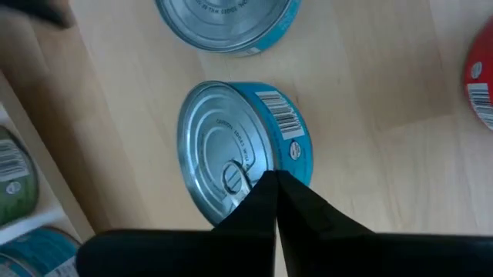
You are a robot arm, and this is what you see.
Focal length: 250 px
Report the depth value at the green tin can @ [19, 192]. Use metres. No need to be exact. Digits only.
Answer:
0.17
